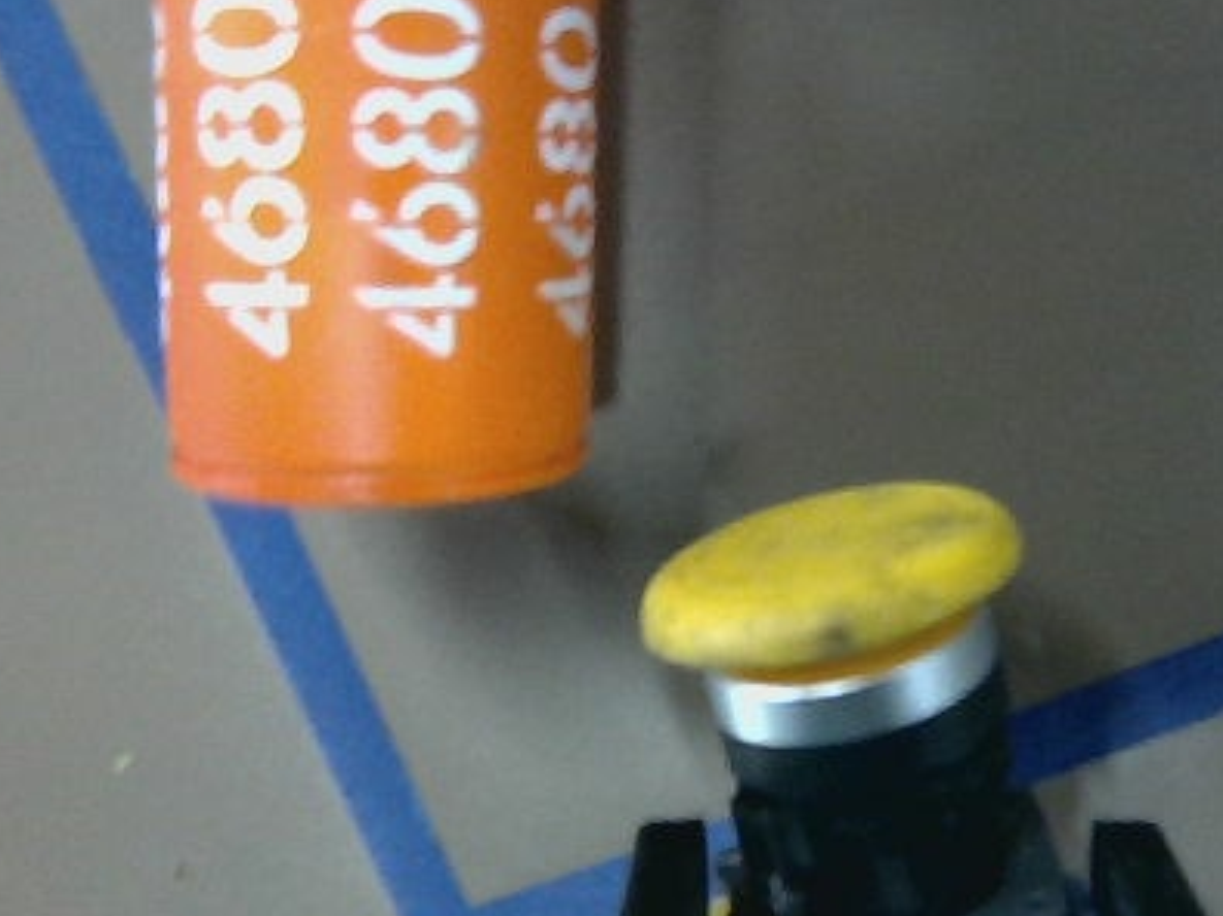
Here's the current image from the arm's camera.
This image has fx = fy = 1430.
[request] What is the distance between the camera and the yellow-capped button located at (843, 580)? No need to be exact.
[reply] Roughly 15 cm
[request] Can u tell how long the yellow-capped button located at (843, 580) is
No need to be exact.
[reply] Roughly 4 cm
